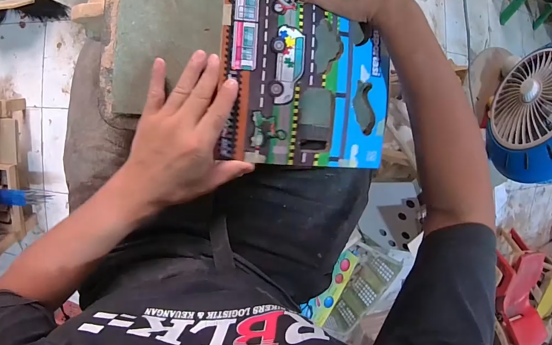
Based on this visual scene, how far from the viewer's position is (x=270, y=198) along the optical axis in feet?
1.59

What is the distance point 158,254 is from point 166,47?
10.57 inches

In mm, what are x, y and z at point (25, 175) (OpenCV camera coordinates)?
(-863, 44, 949)

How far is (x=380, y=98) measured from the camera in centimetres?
40.5

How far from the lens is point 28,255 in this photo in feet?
0.98

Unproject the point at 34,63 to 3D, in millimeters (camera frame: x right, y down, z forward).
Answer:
(-782, -342, 854)

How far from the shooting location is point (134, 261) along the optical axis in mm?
420

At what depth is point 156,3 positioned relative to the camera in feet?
1.09

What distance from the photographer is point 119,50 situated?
0.34m

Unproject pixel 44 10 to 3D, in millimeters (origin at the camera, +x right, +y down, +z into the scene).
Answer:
(-742, -522, 815)

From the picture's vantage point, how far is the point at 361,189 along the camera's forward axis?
52.0 centimetres

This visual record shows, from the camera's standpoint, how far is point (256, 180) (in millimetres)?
486

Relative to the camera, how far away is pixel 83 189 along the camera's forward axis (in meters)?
0.44

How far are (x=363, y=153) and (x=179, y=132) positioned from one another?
227 millimetres
